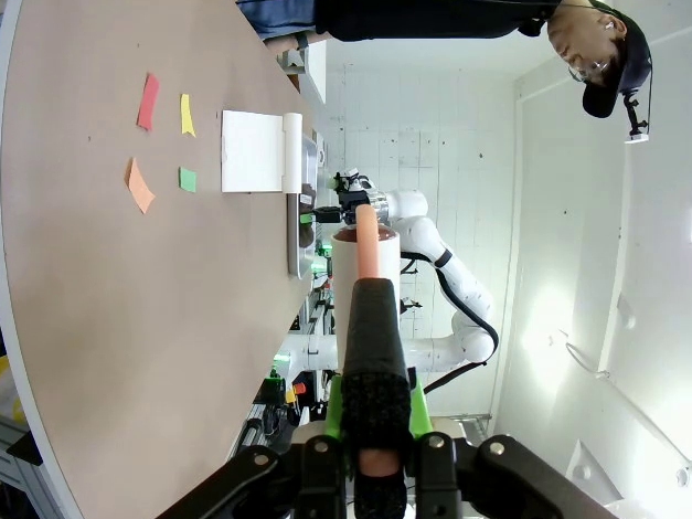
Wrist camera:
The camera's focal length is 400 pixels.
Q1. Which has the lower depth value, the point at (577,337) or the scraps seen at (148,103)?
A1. the scraps seen at (148,103)

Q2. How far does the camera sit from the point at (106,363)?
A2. 0.237 meters

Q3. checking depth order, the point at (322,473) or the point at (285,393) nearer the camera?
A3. the point at (322,473)

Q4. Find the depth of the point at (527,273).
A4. 3.586 meters

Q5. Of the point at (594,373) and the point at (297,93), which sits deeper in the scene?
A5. the point at (594,373)

